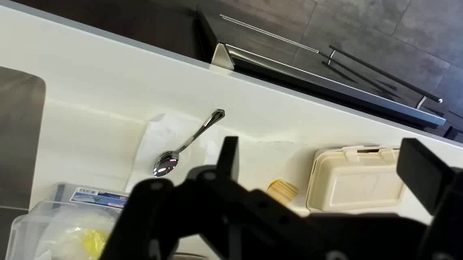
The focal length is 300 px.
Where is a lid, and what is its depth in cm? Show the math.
Position in the image: (355, 182)
Edges: (350, 147), (356, 208)
Apparent size = √((356 - 350)² + (208 - 147)²) = 61 px
Physical size ≈ 13.3 cm
Depth = focal length · physical size / apparent size = 300 · 13.3 / 61 = 65.4 cm
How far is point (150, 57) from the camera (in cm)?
46.5
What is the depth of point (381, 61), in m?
1.693
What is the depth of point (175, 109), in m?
0.512
